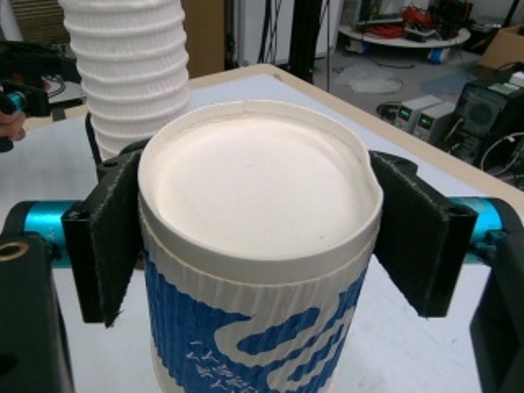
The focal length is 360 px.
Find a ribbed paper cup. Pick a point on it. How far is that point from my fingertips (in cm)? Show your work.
Where the fingertips would meet: at (252, 223), depth: about 11.2 cm
Ribbed paper cup: at (261, 197), depth: about 8.9 cm
Forward = object depth - fingertip depth = 8.9 - 11.2 = -2.3 cm
Right of the fingertips: about 0.0 cm
Down from the fingertips: about -0.8 cm
Total distance = sqrt(forward^2 + right^2 + down^2) = sqrt((-2.3)^2 + 0.0^2 + (-0.8)^2) = 2.4 cm
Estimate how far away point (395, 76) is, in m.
2.38
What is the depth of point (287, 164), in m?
0.10
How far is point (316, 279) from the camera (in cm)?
7.5
